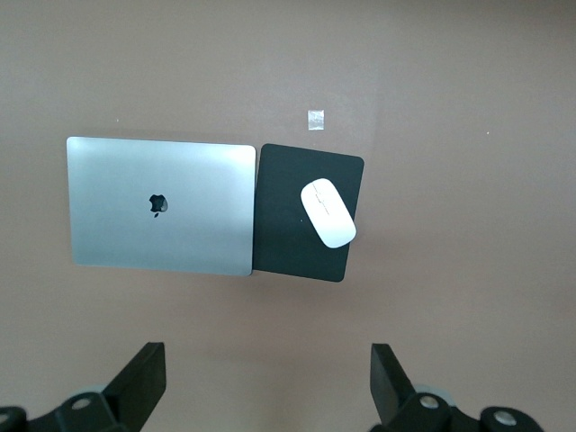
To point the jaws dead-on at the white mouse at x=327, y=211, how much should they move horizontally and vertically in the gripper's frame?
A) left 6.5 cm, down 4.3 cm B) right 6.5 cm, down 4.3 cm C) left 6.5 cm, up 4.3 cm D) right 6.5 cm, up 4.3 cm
D) right 6.5 cm, up 4.3 cm

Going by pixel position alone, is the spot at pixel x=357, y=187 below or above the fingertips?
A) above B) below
A) above

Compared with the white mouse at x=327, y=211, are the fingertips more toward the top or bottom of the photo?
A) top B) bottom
B) bottom

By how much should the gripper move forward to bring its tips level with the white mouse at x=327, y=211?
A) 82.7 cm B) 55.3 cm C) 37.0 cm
C) 37.0 cm

